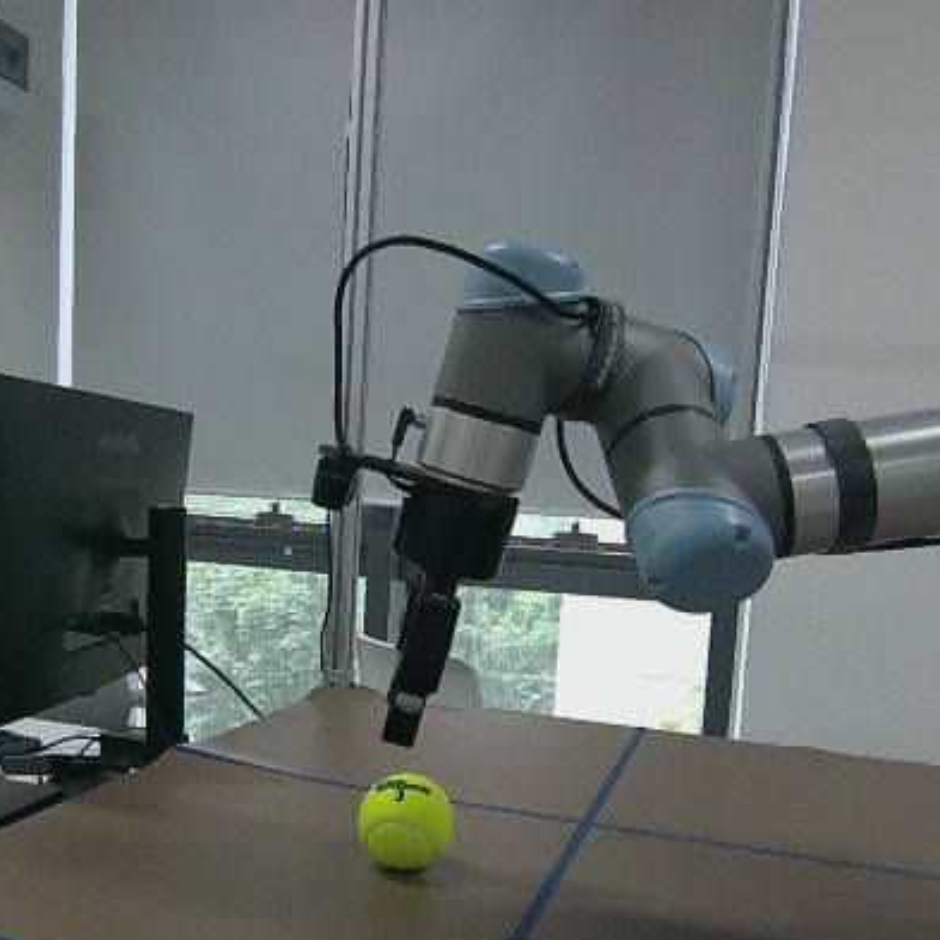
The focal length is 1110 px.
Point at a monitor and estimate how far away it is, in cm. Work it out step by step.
Position in the image: (68, 515)
Opposite edges: (61, 702), (91, 393)
Apparent size = sqrt((91 - 61)^2 + (702 - 393)^2) = 310 px
True size ≈ 31.2 cm
Distance from the camera = focal length * true size / apparent size = 1110 * 31.2 / 310 = 111.7 cm
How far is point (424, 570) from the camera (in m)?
0.700
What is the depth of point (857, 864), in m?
0.871
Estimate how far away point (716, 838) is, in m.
0.916
